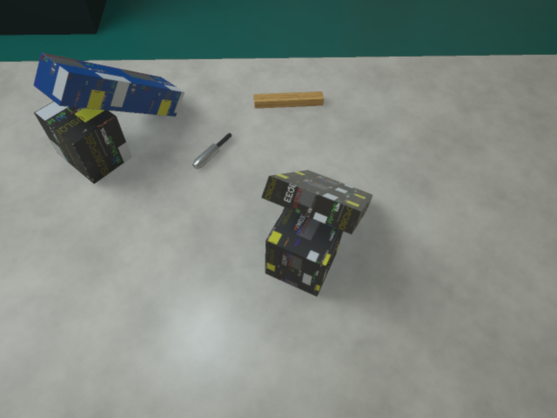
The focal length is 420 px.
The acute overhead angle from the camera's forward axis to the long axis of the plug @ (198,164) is 33°.
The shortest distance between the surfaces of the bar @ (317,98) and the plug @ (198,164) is 64 millimetres.
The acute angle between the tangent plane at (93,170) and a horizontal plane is 90°.
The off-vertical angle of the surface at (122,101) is 0°.
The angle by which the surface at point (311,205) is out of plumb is 45°.
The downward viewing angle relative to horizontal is 55°.
